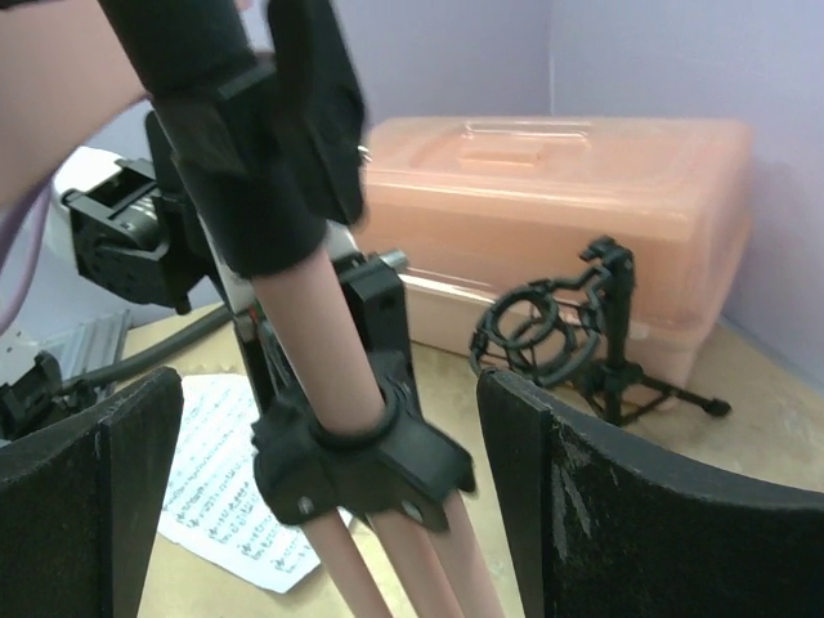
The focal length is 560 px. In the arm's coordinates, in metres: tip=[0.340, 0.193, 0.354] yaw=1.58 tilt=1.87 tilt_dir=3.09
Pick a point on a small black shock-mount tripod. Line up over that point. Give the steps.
Small black shock-mount tripod: pixel (565, 335)
Where the gripper would land: (330, 375)
Offset right in the picture ≈ 0.135 m
Offset up in the picture ≈ 0.209 m
Picture right, in the arm's axes = (cos(yaw), sin(yaw)) = (cos(1.58), sin(1.58)) = (-0.009, 1.000)
Picture up, in the arm's axes = (-sin(yaw), cos(yaw)) = (-1.000, -0.009)
Move = offset right * picture right + offset up * picture up = 0.135 * (-0.009, 1.000) + 0.209 * (-1.000, -0.009) = (-0.210, 0.133) m
Target = tip + move = (0.340, 0.193) + (-0.210, 0.133) = (0.130, 0.326) m
Length of the move = sqrt((-0.210)^2 + 0.133^2) = 0.249 m
Lined up before the move (within 0.02 m)? 0.249 >= 0.02, so no
